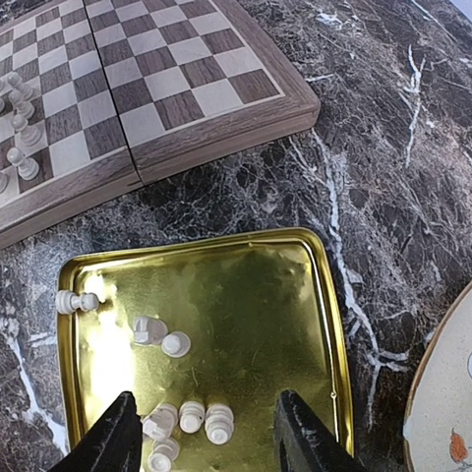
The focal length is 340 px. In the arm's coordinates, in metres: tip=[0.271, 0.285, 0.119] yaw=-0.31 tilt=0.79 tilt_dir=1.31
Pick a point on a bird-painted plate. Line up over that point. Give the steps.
Bird-painted plate: at (467, 415)
Spot straight below the gripper: (216, 380)
Gap right in the picture ≈ 0.175 m
Gap up in the picture ≈ -0.045 m
Picture right, in the arm's axes = (cos(yaw), sin(yaw)) = (cos(-0.31), sin(-0.31)) = (0.952, -0.305)
Picture up, in the arm's axes = (-sin(yaw), cos(yaw)) = (0.305, 0.952)
Move = gap right × picture right + gap up × picture up = 0.175 × (0.952, -0.305) + (-0.045) × (0.305, 0.952) = (0.153, -0.096) m
New position = tip + move = (0.271, 0.285) + (0.153, -0.096) = (0.424, 0.189) m
Length of the move = √(0.153² + (-0.096)²) = 0.181 m
Already lined up (within 0.02 m)? 0.181 ≥ 0.02, so no
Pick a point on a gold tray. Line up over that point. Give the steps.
Gold tray: at (251, 295)
Spot straight below the gripper: (216, 380)
Gap right in the picture ≈ 0.022 m
Gap up in the picture ≈ 0.053 m
Picture right, in the arm's axes = (cos(yaw), sin(yaw)) = (cos(-0.31), sin(-0.31)) = (0.952, -0.305)
Picture up, in the arm's axes = (-sin(yaw), cos(yaw)) = (0.305, 0.952)
Move = gap right × picture right + gap up × picture up = 0.022 × (0.952, -0.305) + 0.053 × (0.305, 0.952) = (0.037, 0.044) m
New position = tip + move = (0.271, 0.285) + (0.037, 0.044) = (0.308, 0.329) m
Length of the move = √(0.037² + 0.044²) = 0.057 m
Already lined up (within 0.02 m)? 0.057 ≥ 0.02, so no
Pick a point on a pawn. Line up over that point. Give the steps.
Pawn: at (26, 166)
Spot straight below the gripper: (216, 380)
Gap right in the picture ≈ -0.133 m
Gap up in the picture ≈ 0.137 m
Picture right, in the arm's axes = (cos(yaw), sin(yaw)) = (cos(-0.31), sin(-0.31)) = (0.952, -0.305)
Picture up, in the arm's axes = (-sin(yaw), cos(yaw)) = (0.305, 0.952)
Move = gap right × picture right + gap up × picture up = -0.133 × (0.952, -0.305) + 0.137 × (0.305, 0.952) = (-0.085, 0.171) m
New position = tip + move = (0.271, 0.285) + (-0.085, 0.171) = (0.186, 0.456) m
Length of the move = √((-0.085)² + 0.171²) = 0.191 m
Already lined up (within 0.02 m)? 0.191 ≥ 0.02, so no
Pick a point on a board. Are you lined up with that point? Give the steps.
Board: at (154, 88)
Spot straight below the gripper: (216, 380)
Gap right in the picture ≈ -0.045 m
Gap up in the picture ≈ 0.205 m
Picture right, in the arm's axes = (cos(yaw), sin(yaw)) = (cos(-0.31), sin(-0.31)) = (0.952, -0.305)
Picture up, in the arm's axes = (-sin(yaw), cos(yaw)) = (0.305, 0.952)
Move = gap right × picture right + gap up × picture up = -0.045 × (0.952, -0.305) + 0.205 × (0.305, 0.952) = (0.020, 0.209) m
New position = tip + move = (0.271, 0.285) + (0.020, 0.209) = (0.291, 0.494) m
Length of the move = √(0.020² + 0.209²) = 0.210 m
Lined up (within 0.02 m)? 0.210 ≥ 0.02, so no
